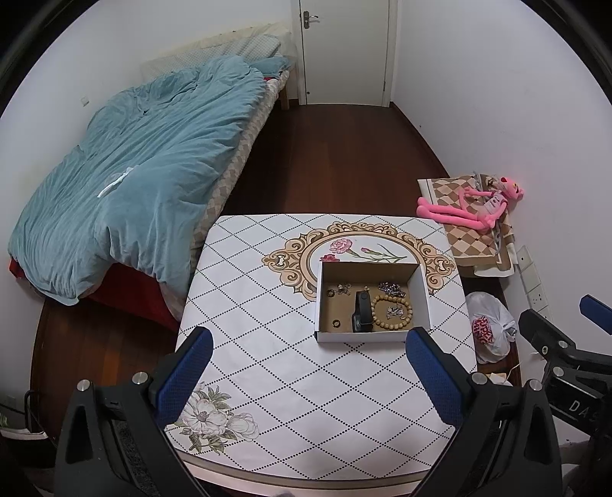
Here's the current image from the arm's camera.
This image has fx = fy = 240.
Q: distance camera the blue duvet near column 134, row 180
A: Around 40.2 centimeters
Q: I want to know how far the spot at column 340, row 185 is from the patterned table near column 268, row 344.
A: Around 109.0 centimeters
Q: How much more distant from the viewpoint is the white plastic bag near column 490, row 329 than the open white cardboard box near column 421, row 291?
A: Around 23.4 centimeters
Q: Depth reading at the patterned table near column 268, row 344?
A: Around 38.5 centimeters
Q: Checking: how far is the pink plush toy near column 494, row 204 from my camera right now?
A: Around 69.4 centimeters
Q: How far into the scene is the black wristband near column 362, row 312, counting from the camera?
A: Around 35.6 centimeters
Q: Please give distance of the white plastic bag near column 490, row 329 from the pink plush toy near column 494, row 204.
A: Around 48.1 centimeters
